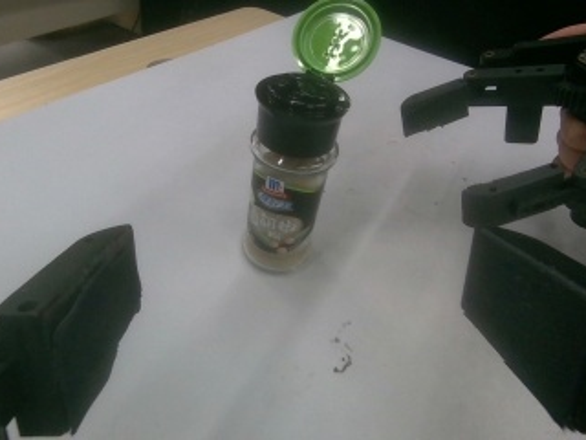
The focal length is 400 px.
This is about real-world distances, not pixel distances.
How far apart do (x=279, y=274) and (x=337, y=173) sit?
0.111m

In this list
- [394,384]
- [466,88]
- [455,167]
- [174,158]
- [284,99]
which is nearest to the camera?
[284,99]

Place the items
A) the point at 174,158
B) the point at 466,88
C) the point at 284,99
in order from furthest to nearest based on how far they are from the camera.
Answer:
the point at 174,158
the point at 466,88
the point at 284,99

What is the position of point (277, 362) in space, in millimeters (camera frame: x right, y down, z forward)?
(-8, 69, 192)

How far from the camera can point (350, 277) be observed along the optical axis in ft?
0.781

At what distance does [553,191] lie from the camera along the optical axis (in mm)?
179

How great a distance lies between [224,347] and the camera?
0.193 m

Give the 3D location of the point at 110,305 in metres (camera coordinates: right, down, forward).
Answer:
(-0.037, 0.017, 0.077)

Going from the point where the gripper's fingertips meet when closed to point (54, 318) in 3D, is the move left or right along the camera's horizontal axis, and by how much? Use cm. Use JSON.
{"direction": "left", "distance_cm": 3.8}

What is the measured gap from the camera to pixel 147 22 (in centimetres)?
132.3

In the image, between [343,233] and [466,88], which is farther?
[343,233]

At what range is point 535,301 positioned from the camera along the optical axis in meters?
0.078

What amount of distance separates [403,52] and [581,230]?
30.3 centimetres

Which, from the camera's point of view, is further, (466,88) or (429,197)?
(429,197)

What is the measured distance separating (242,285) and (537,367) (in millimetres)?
161

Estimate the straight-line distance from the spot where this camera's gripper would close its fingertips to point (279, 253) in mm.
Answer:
106

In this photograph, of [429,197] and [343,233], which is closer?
[343,233]

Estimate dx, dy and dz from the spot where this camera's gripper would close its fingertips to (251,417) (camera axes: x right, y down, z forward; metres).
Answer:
(-0.019, 0.080, 0.060)

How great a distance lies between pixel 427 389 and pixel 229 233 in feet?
0.448

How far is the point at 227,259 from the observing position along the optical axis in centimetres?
23.1

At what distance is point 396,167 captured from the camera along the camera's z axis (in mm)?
325

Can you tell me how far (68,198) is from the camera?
0.242m

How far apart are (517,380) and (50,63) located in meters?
1.897

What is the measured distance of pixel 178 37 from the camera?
491 mm

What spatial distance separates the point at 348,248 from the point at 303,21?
13.4 cm

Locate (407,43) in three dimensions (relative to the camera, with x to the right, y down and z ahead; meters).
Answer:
(0.168, -0.262, 0.599)

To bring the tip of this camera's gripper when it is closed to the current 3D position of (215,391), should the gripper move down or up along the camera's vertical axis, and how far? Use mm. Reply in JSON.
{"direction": "down", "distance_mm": 71}
